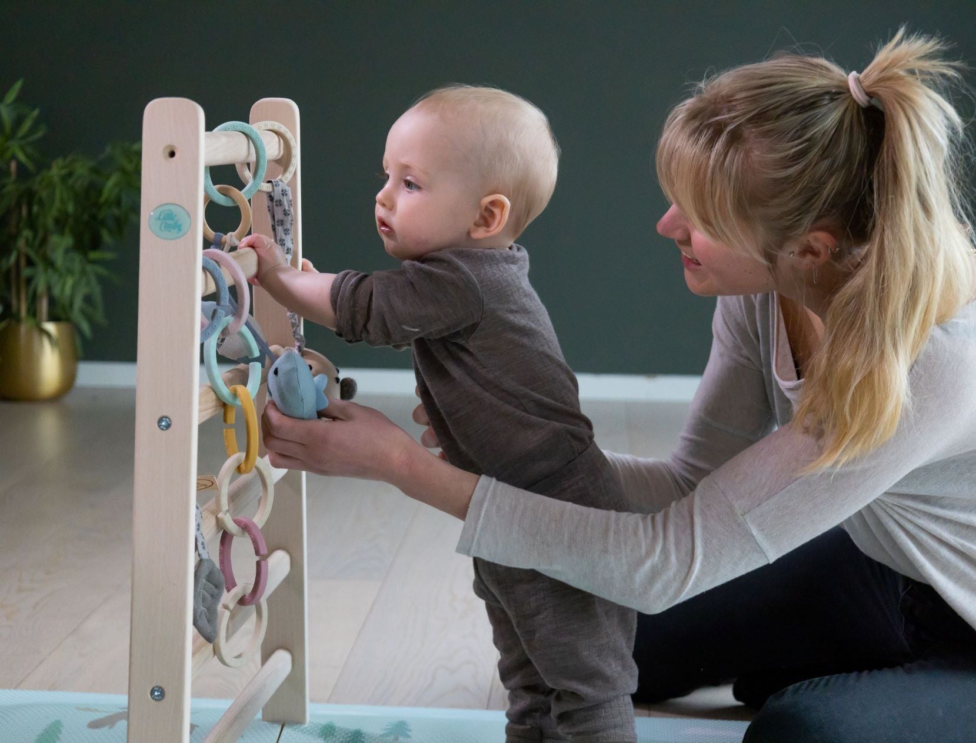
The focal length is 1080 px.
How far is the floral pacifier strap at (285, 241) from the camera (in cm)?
129.9
